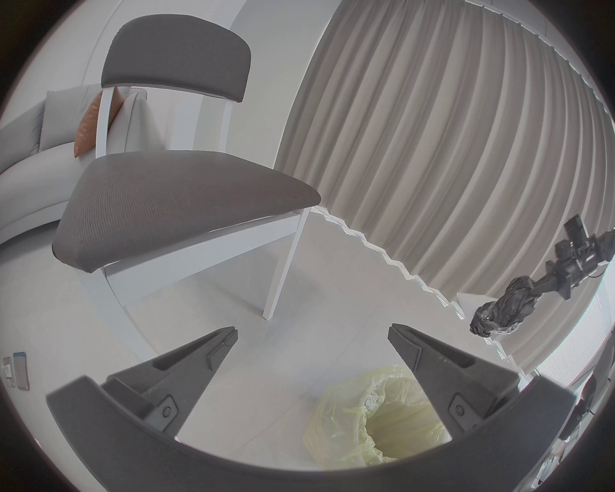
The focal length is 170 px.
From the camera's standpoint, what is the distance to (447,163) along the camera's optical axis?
0.856 metres

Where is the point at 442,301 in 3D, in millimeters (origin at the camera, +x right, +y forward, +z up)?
(1013, 1024, -426)

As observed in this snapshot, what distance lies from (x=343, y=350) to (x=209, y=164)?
0.670m

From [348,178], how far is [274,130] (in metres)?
1.050

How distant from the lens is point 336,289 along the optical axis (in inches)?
31.47

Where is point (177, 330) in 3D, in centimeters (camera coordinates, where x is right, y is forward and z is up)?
(-39.6, 38.5, -25.5)

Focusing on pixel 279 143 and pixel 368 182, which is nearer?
pixel 368 182

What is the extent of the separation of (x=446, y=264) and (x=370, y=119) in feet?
4.187

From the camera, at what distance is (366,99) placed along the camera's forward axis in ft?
3.673

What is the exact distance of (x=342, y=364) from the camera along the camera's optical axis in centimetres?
48.5

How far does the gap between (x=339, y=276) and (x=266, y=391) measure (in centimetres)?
64.5

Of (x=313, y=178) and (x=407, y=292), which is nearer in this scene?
(x=407, y=292)

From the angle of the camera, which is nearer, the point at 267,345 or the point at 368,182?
the point at 267,345

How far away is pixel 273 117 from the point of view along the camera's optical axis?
151.7 centimetres

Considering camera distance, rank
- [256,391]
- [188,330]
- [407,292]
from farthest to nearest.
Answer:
[407,292], [188,330], [256,391]

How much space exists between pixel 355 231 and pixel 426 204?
0.637 metres

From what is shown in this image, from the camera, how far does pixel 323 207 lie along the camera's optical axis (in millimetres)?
1662

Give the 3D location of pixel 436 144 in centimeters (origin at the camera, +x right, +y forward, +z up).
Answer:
(93.2, 91.5, 74.5)

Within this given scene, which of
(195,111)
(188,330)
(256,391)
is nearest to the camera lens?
(256,391)

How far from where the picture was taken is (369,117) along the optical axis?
1.135 meters

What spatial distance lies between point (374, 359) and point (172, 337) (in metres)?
0.685

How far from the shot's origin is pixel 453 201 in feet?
2.916

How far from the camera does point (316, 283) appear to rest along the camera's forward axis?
78.5 cm
